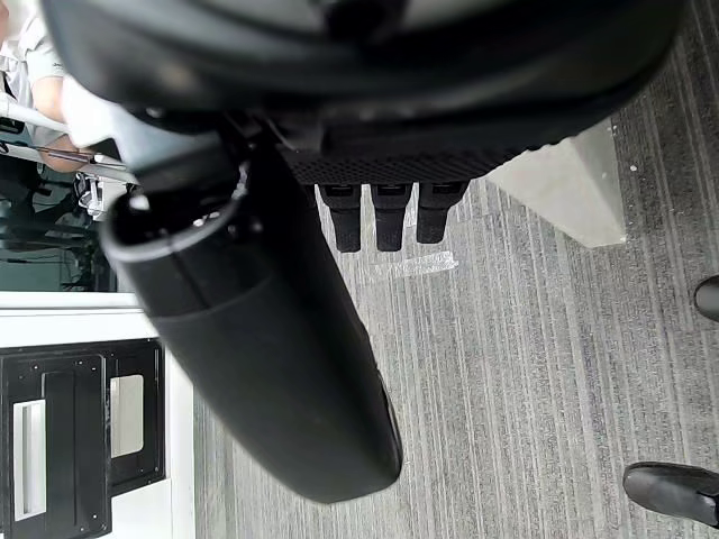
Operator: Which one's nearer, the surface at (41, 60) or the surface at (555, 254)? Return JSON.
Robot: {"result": "surface at (555, 254)"}
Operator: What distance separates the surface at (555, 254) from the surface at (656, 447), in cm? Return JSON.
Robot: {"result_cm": 32.6}
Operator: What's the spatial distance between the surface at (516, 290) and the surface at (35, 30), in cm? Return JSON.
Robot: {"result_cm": 176.5}
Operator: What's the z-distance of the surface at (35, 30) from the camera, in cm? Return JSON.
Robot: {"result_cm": 114.0}
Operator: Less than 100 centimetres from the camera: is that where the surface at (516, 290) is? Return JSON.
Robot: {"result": true}
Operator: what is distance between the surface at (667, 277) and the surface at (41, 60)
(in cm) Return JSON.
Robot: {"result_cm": 187.1}
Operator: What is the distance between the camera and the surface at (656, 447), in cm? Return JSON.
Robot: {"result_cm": 50.2}
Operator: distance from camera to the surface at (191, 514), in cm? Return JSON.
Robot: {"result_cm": 142.7}
